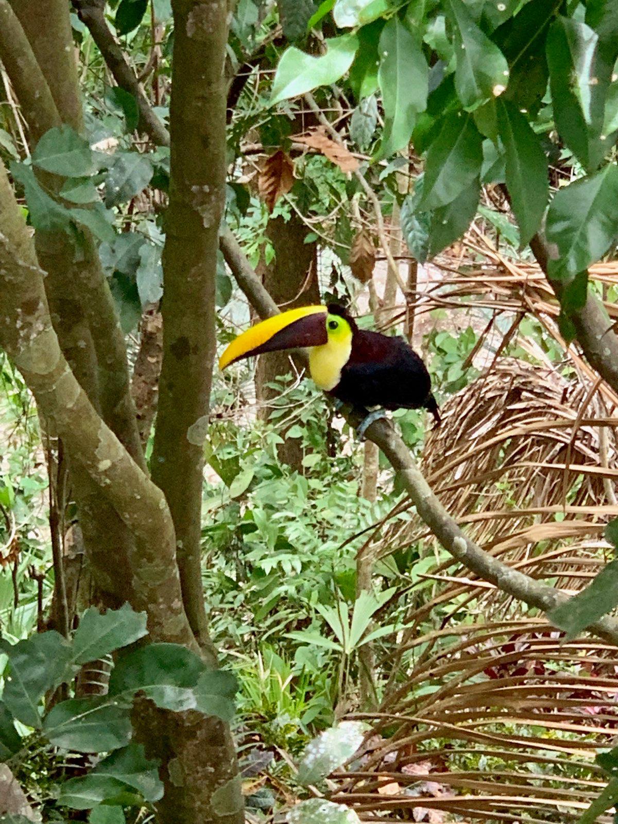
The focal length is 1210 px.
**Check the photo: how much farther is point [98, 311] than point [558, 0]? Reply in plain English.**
Around 0.39 meters, I think.

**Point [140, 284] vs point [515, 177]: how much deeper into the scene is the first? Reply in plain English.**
Something like 0.48 meters.

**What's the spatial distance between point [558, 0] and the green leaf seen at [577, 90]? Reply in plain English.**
Close to 0.11 meters.

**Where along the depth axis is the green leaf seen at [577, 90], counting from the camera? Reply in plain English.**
Maybe 1.32 meters.

